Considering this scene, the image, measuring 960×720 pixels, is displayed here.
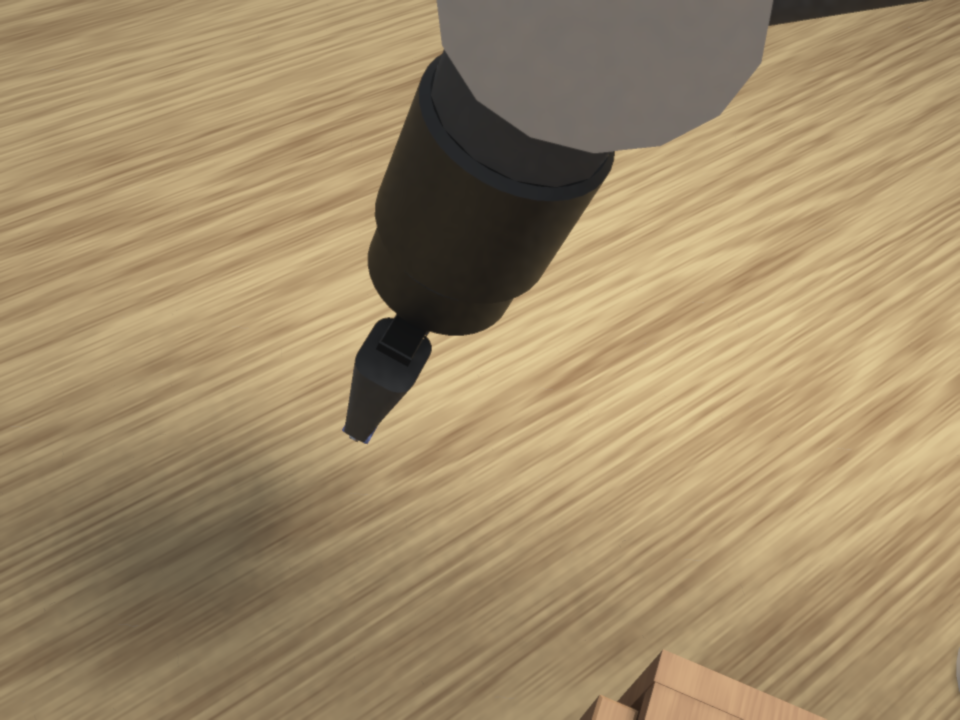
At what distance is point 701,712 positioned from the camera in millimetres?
270

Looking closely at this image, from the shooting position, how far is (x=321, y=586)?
574mm

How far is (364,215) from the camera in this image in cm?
74.9

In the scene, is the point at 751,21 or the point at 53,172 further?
the point at 53,172

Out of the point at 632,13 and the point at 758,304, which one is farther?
the point at 758,304

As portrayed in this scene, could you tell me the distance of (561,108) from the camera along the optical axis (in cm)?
25.7

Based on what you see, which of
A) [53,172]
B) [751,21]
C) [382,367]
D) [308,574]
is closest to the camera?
[751,21]

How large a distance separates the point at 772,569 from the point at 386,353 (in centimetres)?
36.6

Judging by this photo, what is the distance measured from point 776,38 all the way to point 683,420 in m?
0.484

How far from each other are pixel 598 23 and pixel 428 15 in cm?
71.7

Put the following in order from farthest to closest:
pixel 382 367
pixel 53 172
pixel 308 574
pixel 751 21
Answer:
pixel 53 172 > pixel 308 574 > pixel 382 367 > pixel 751 21

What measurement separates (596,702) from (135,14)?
77.3cm

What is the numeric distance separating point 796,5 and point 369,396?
210 millimetres

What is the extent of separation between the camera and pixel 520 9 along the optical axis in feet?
0.775

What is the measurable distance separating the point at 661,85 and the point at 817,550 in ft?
1.539

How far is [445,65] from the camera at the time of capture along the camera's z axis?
294mm

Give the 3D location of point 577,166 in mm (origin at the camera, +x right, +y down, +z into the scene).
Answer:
(30, -60, 299)

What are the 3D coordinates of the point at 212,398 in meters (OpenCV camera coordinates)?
(-0.176, 0.025, 0.637)

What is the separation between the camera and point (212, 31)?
0.850 metres

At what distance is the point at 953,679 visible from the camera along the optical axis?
59.6cm

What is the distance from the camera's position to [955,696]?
1.934ft

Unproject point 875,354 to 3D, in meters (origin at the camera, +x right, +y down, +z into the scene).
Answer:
(0.303, -0.004, 0.740)
